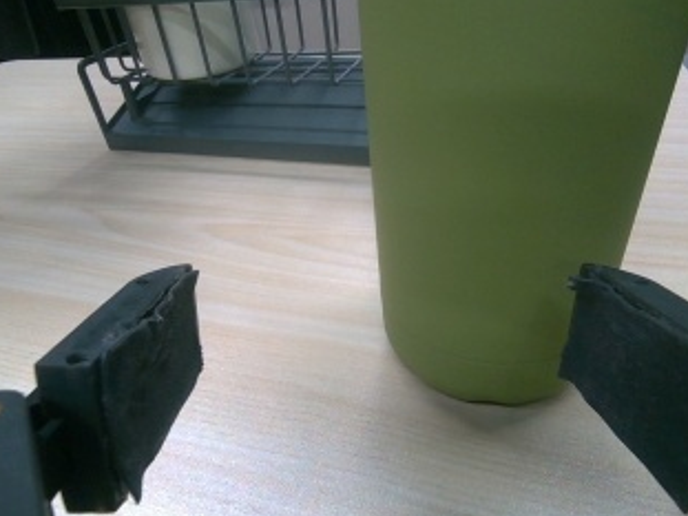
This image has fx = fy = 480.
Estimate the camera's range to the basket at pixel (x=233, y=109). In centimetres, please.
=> Somewhere near 33.1 centimetres.
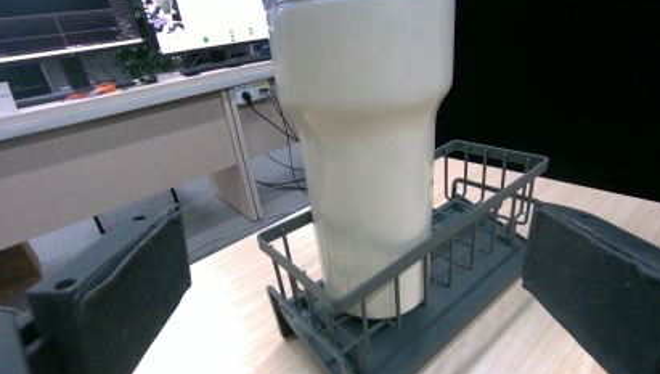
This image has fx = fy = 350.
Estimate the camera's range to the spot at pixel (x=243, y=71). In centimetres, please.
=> Somewhere near 156.5 centimetres.
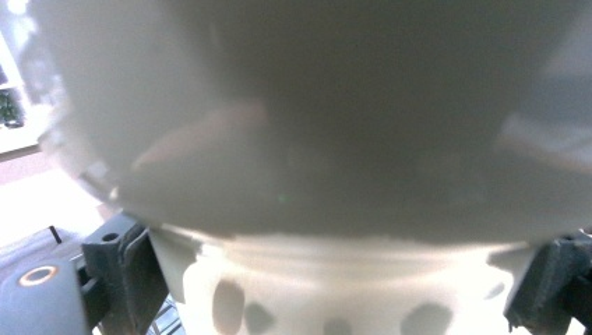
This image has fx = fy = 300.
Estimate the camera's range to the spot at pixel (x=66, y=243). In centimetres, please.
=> Somewhere near 182.1 centimetres.
